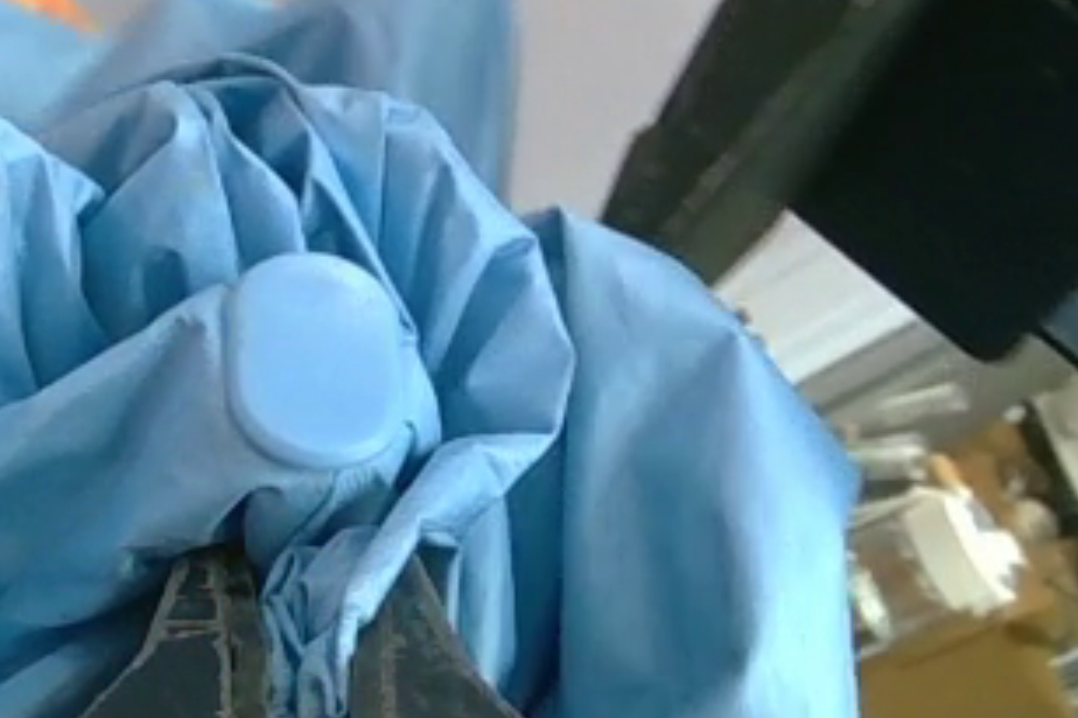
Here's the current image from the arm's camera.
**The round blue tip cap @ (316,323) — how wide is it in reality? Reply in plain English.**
Approximately 1.5 cm.

